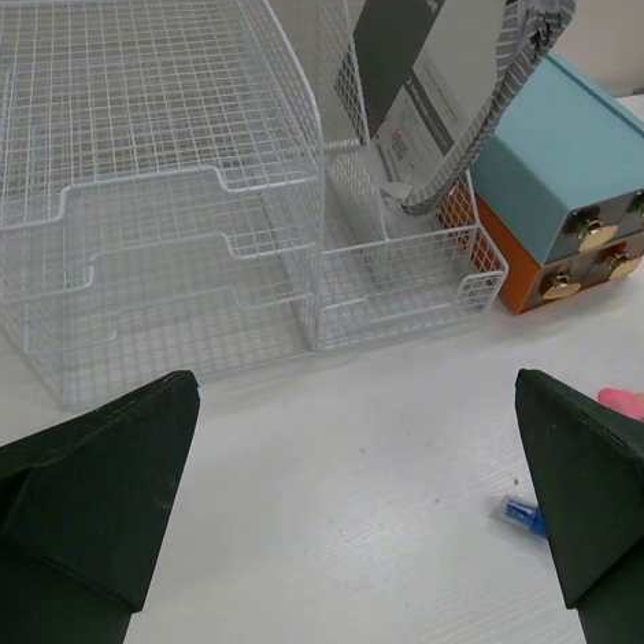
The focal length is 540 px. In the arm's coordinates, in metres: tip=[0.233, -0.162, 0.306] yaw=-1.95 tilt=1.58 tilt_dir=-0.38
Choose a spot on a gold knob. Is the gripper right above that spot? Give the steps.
Gold knob: at (593, 233)
Spot straight below the gripper: (329, 612)
Gap right in the picture: about 0.213 m
Gap up in the picture: about 0.272 m
Picture right, in the arm's axes = (cos(yaw), sin(yaw)) = (cos(-1.95), sin(-1.95)) = (-0.370, -0.929)
Picture up, in the arm's axes = (-sin(yaw), cos(yaw)) = (0.929, -0.370)
Move = gap right * picture right + gap up * picture up = 0.213 * (-0.370, -0.929) + 0.272 * (0.929, -0.370) = (0.174, -0.299) m
Goal = tip + move = (0.233, -0.162) + (0.174, -0.299) = (0.407, -0.461) m
Length of the move = sqrt(0.174^2 + (-0.299)^2) = 0.346 m
Lined up (within 0.02 m)? 0.346 >= 0.02, so no
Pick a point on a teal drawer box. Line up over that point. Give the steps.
Teal drawer box: at (572, 171)
Spot straight below the gripper: (329, 612)
Gap right in the picture: about 0.196 m
Gap up in the picture: about 0.321 m
Picture right, in the arm's axes = (cos(yaw), sin(yaw)) = (cos(-1.95), sin(-1.95)) = (-0.370, -0.929)
Picture up, in the arm's axes = (-sin(yaw), cos(yaw)) = (0.929, -0.370)
Move = gap right * picture right + gap up * picture up = 0.196 * (-0.370, -0.929) + 0.321 * (0.929, -0.370) = (0.226, -0.301) m
Goal = tip + move = (0.233, -0.162) + (0.226, -0.301) = (0.459, -0.463) m
Length of the move = sqrt(0.226^2 + (-0.301)^2) = 0.376 m
Lined up before the move (within 0.02 m)? 0.376 >= 0.02, so no
